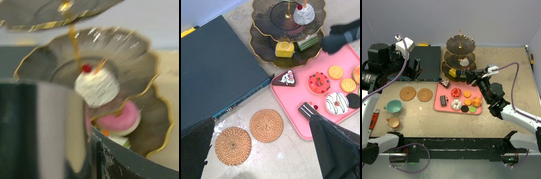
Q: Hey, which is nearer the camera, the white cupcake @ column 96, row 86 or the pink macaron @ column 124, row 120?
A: white cupcake
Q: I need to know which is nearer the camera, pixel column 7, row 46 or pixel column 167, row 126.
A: pixel column 167, row 126
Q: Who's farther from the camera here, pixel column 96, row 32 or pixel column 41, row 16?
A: pixel column 96, row 32
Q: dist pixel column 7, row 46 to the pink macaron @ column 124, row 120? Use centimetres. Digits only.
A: 38.9
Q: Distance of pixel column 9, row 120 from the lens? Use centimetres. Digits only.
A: 7.0
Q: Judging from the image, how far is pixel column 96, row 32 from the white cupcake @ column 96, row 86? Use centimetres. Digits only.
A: 13.6
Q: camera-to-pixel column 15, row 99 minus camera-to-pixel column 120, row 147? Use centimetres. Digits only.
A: -3.3
